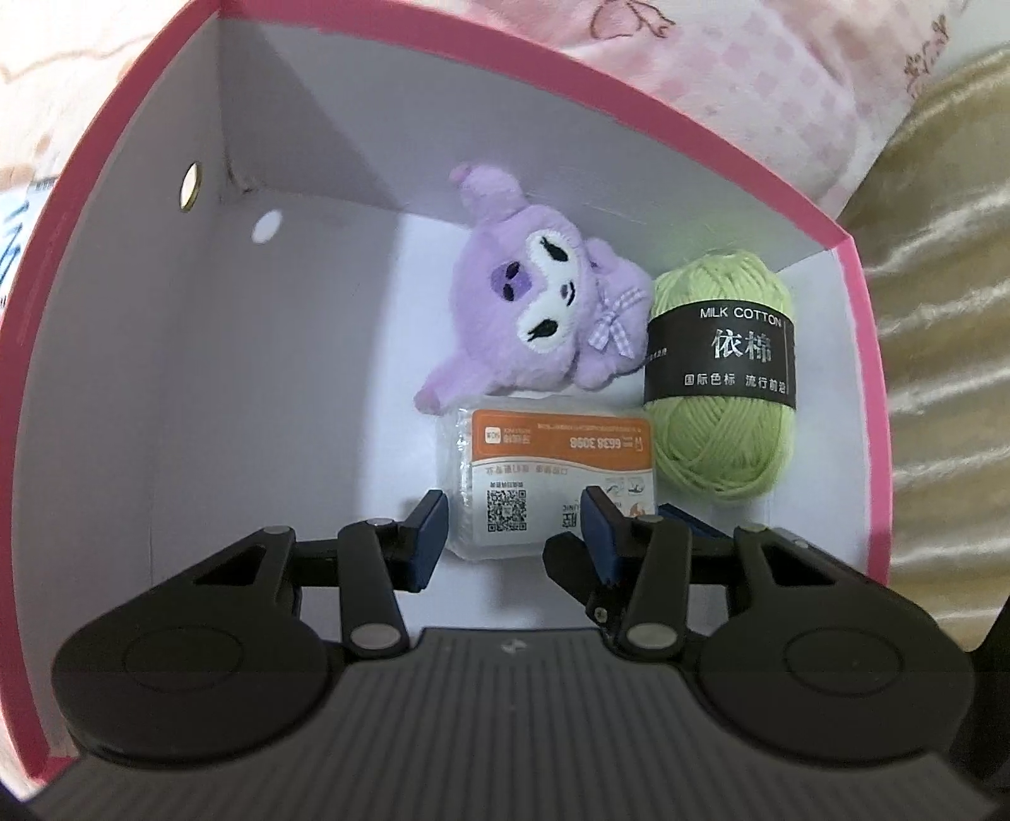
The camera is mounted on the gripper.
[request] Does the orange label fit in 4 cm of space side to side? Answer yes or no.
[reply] Yes
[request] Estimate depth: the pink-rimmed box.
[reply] Roughly 15.3 cm
